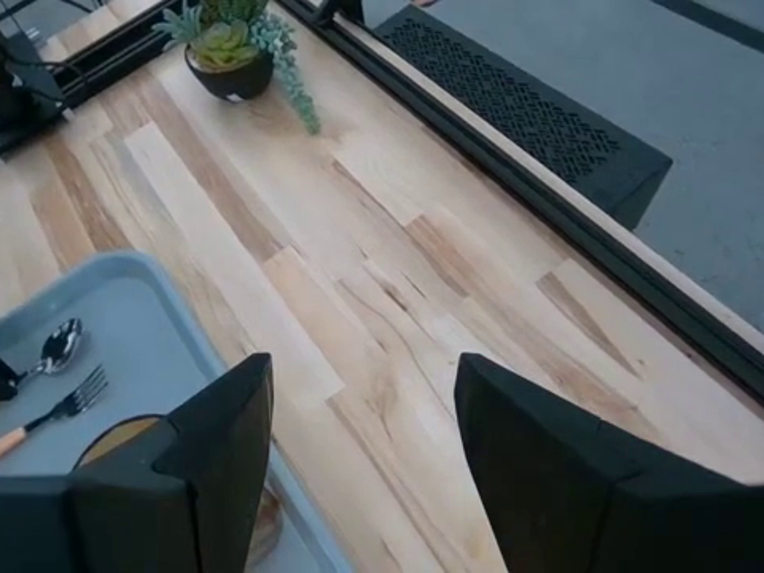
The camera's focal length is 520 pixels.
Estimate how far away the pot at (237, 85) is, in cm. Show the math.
Physical span ≈ 8.7 cm
Edges: (194, 75), (270, 76)
Span in the image = √((270 - 194)² + (76 - 75)²) = 76 px
Depth = focal length · physical span / span in the image = 520 · 8.7 / 76 = 59.5 cm
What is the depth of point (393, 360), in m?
0.433
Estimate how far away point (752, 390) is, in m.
0.360
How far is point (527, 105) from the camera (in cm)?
86.8
